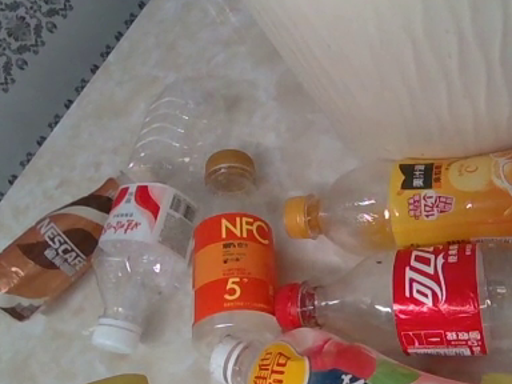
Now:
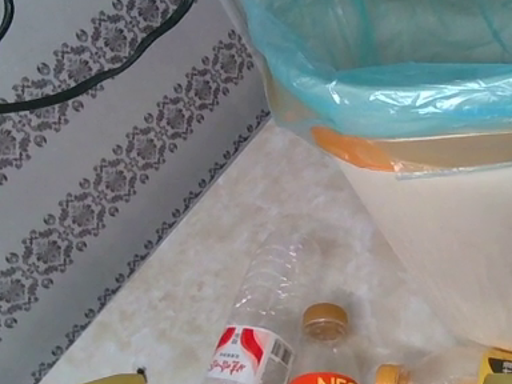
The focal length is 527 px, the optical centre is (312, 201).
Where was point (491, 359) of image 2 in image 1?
[402, 165]
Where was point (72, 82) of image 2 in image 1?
out of view
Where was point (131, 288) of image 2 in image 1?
[22, 183]
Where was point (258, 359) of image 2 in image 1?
[154, 215]
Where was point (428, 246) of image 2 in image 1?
[305, 3]
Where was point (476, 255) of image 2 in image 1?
[359, 0]
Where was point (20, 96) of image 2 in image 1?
out of view
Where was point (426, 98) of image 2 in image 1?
out of view
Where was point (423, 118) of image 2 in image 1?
out of view
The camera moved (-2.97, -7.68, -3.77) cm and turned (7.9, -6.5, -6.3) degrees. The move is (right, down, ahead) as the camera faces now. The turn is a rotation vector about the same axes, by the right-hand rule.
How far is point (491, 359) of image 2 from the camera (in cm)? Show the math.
Same point in image 1: (402, 165)
Lens distortion: small
With the camera's turn undone = (402, 165) rotated by (-7.9, 6.5, 6.3) degrees = (465, 251)
Parallax in y = 251 - 359 = -108 px
Pixels from centre = 251 - 201 = 50 px
Depth = (focal length * move down - pixels from centre * move ahead) / parallax = (527 * (-7.68) - 50 * (-3.77)) / (-108) = (-4047.36 - (-188.5)) / (-108) = -3858.86 / (-108) = 35.7 cm
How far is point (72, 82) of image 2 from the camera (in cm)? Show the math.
Same point in image 1: out of view, so can't triangulate
Depth by eye: about 61.5 cm
